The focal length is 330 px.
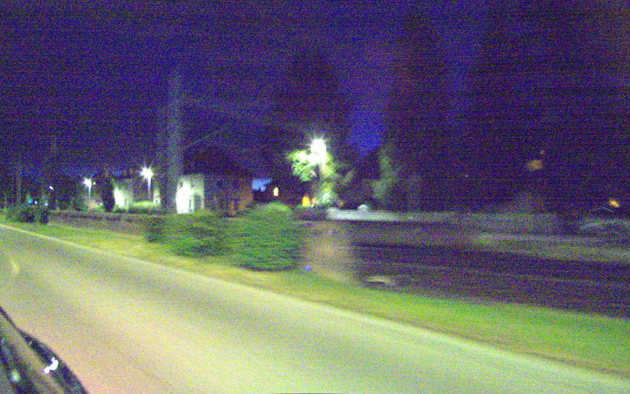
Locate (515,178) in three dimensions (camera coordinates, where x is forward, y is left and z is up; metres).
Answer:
(17.84, -11.18, 0.95)

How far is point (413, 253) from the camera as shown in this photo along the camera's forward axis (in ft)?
40.8

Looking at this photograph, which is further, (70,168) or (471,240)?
(70,168)

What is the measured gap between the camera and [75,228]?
1815 centimetres

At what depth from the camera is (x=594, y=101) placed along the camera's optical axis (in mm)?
14986

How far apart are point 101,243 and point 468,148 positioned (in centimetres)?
1815

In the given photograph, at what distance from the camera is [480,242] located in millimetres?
12832

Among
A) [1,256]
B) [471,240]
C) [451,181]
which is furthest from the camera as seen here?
[451,181]

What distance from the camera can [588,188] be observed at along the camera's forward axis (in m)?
16.0

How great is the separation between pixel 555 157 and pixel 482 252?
379 inches

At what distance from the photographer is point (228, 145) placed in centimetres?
1349

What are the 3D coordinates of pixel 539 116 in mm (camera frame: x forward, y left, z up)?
(18271, -12828, 4335)

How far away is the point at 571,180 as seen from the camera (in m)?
16.7

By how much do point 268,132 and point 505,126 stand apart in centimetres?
1797

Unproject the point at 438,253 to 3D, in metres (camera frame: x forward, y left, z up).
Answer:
(13.25, -5.18, -2.26)

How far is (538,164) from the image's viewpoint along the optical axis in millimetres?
17308

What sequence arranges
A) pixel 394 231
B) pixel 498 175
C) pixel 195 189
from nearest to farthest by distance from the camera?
pixel 394 231
pixel 498 175
pixel 195 189

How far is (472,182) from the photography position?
2132 cm

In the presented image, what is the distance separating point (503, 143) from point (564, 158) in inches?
113

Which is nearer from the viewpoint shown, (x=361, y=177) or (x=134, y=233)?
(x=134, y=233)

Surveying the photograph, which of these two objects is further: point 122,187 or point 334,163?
point 122,187

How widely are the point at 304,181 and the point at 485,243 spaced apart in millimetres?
16749

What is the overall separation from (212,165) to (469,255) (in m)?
40.2
